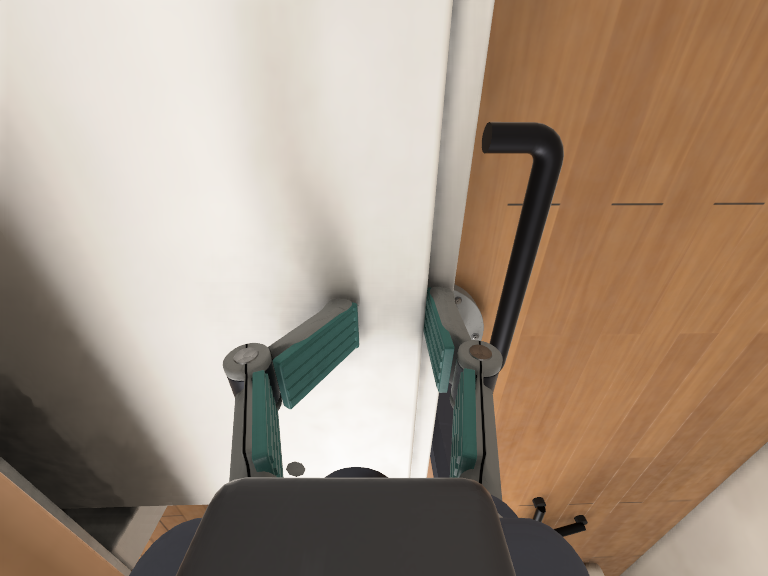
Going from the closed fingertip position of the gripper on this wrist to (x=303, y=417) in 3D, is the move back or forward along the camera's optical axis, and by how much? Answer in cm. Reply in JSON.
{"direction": "forward", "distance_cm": 3.8}

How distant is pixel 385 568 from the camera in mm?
26

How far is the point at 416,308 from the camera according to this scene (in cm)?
13.6

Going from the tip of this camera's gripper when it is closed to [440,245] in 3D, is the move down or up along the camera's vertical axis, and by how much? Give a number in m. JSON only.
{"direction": "up", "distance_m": 0.036}

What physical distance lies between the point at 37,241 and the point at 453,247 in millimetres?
171

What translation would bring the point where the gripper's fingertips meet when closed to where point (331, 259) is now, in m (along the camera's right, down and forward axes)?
(-0.018, -0.029, -0.013)

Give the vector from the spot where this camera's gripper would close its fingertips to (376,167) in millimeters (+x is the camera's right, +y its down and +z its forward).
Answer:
(1, -60, -31)

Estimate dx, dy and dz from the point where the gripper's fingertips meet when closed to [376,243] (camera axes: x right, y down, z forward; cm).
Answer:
(0.1, -3.5, -1.6)

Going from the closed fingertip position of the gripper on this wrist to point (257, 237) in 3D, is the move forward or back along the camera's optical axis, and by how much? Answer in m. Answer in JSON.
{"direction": "back", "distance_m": 0.019}

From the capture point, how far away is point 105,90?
0.091 metres

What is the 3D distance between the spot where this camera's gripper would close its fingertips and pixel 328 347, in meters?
0.028

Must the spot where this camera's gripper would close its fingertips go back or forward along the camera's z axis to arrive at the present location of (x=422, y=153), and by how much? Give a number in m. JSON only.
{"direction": "back", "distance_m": 0.033}

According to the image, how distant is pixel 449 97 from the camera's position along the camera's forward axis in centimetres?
10.3

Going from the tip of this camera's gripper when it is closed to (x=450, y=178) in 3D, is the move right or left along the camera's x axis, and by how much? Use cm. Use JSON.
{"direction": "right", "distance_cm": 3.1}

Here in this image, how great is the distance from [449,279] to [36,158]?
0.163 m

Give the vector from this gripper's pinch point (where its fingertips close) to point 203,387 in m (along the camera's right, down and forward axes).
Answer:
(-0.095, 0.038, 0.023)

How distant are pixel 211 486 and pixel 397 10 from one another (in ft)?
0.941

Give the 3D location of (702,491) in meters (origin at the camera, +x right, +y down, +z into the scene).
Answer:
(1.725, 1.102, 1.561)

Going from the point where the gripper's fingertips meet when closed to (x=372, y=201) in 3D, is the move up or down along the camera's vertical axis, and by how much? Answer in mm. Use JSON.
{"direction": "up", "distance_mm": 50}

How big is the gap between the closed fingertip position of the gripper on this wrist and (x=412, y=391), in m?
0.055
